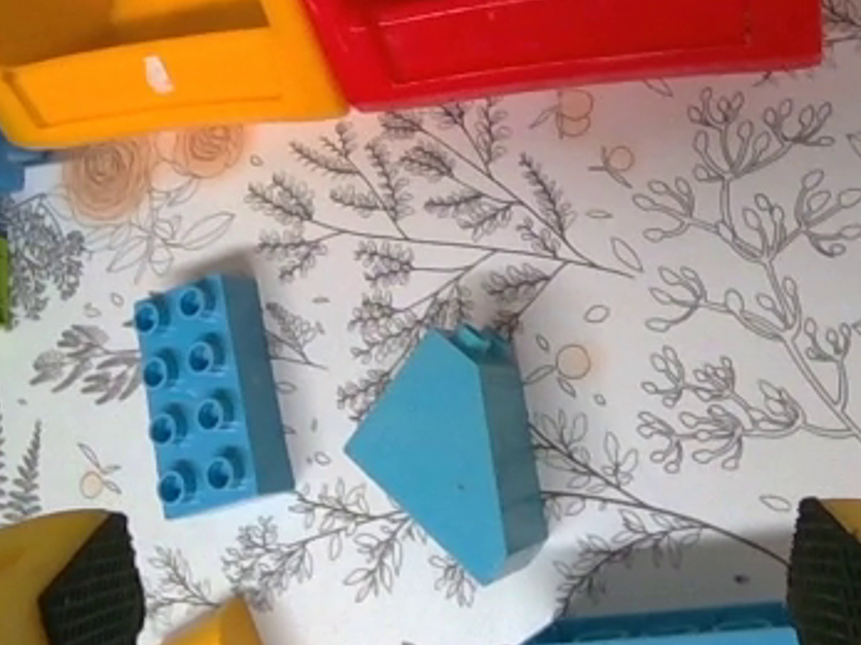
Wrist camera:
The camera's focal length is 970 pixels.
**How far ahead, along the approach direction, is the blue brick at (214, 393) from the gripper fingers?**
Roughly 5.9 inches ahead of the tips.

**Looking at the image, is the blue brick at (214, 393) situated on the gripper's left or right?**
Left, judging by the image.

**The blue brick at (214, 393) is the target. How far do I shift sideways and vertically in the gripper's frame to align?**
Move the gripper 2.6 inches left and 3.8 inches down.

